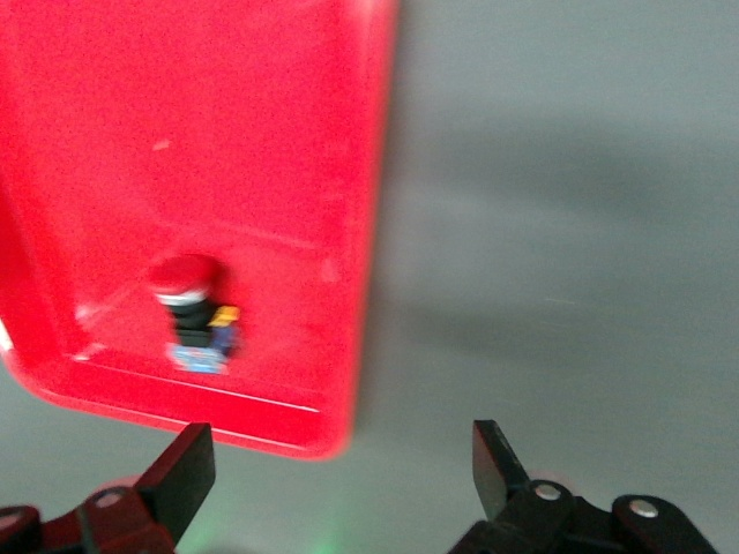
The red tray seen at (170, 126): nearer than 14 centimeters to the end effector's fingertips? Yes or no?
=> No.
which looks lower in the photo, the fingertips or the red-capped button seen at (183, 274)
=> The fingertips.
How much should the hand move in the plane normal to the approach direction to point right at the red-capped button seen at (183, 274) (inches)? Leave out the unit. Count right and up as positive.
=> (-4.2, 2.3)
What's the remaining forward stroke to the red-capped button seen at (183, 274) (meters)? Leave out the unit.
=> 0.113
